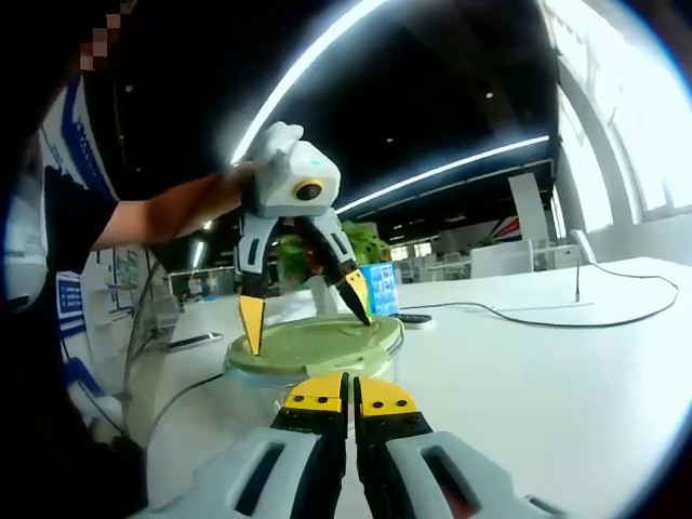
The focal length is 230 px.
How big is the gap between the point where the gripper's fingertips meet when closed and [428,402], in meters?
0.10

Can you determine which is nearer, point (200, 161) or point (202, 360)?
point (202, 360)

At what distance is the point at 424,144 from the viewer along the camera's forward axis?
3080mm

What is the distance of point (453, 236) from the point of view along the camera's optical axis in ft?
17.61

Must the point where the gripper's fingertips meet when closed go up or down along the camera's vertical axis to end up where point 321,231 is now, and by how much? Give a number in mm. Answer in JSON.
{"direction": "up", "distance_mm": 90}

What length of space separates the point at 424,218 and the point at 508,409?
5880mm

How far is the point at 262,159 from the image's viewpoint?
16.6cm

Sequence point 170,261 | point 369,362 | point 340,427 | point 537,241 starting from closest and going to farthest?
1. point 340,427
2. point 369,362
3. point 537,241
4. point 170,261

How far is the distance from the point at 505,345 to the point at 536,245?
4842 millimetres

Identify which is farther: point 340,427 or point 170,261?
point 170,261

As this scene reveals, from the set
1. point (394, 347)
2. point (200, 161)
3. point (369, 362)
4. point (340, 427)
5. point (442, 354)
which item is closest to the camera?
point (340, 427)

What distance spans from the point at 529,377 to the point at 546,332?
5.20 inches

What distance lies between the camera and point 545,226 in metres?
3.52

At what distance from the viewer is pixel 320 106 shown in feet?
7.10

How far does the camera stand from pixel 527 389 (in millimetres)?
140

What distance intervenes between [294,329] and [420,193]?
4.96m

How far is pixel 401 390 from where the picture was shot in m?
0.09

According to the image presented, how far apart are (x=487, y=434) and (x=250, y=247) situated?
0.794ft

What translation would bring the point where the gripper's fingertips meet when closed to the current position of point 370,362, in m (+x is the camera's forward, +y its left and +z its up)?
(0.009, 0.003, -0.006)

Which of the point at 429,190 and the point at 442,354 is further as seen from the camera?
the point at 429,190

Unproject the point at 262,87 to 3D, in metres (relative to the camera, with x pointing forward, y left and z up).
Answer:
(1.649, 0.967, 1.820)

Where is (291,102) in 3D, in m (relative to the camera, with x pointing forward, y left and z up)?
(2.004, 0.736, 1.829)

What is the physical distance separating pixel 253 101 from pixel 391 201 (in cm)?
376.4

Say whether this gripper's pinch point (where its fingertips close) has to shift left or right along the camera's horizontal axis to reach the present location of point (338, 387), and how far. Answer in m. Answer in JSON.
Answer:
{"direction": "left", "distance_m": 0.019}

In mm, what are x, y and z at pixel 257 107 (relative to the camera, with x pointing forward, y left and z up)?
(1919, 1103, 1758)

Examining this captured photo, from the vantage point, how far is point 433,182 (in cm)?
425.7

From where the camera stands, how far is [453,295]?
2.290 feet
